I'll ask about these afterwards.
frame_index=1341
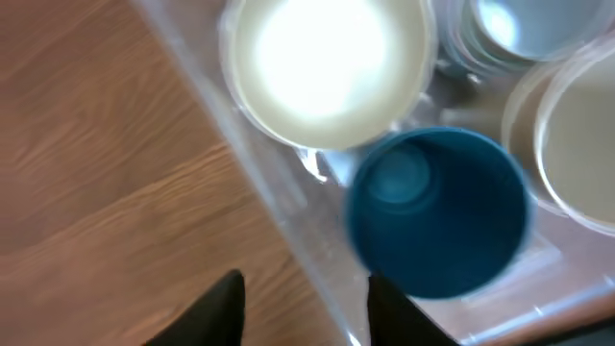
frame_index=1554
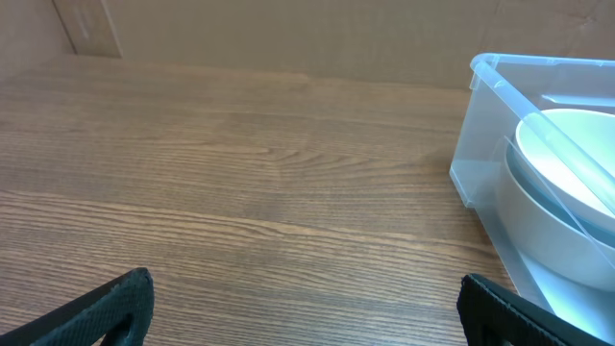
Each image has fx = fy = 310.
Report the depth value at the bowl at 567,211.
22 cm
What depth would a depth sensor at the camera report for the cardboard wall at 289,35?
56 cm
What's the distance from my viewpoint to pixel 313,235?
30 cm
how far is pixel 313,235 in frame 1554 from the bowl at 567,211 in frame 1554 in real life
20 cm
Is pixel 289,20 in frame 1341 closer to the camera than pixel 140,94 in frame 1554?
yes
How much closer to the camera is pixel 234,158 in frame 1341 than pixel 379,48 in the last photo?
17 cm
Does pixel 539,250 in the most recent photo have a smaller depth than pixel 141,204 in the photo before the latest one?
yes
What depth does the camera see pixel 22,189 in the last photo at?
33 cm
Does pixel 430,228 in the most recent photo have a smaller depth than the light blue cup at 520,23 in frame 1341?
no
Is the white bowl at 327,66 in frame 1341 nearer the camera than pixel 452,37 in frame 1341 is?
no
